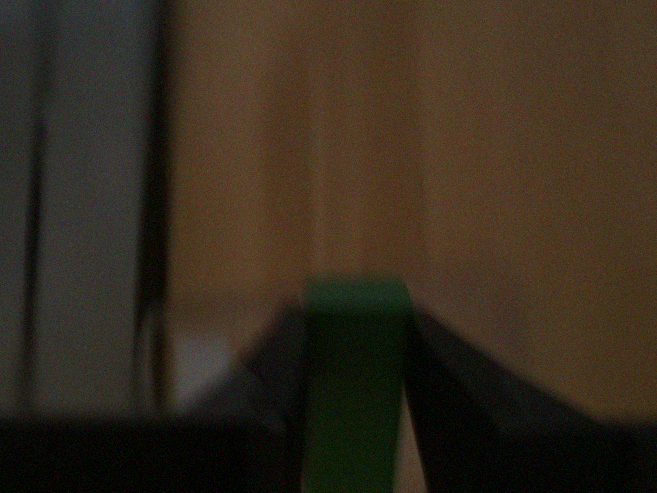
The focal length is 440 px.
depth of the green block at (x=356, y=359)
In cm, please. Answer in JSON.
{"answer_cm": 9.9}

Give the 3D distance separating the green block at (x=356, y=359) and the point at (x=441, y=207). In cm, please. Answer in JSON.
{"answer_cm": 30.9}

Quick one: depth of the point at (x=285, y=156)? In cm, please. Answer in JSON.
{"answer_cm": 44.9}

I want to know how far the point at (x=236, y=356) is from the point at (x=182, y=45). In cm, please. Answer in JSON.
{"answer_cm": 36.6}

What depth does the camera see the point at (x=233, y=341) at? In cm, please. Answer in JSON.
{"answer_cm": 41.1}

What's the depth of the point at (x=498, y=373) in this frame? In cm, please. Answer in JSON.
{"answer_cm": 7.0}

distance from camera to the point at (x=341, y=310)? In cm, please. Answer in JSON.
{"answer_cm": 9.7}

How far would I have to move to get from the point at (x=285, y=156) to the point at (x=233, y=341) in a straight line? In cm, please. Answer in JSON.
{"answer_cm": 18.9}

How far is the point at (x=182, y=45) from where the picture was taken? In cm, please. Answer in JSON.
{"answer_cm": 51.8}

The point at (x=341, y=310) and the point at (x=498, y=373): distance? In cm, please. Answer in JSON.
{"answer_cm": 3.7}

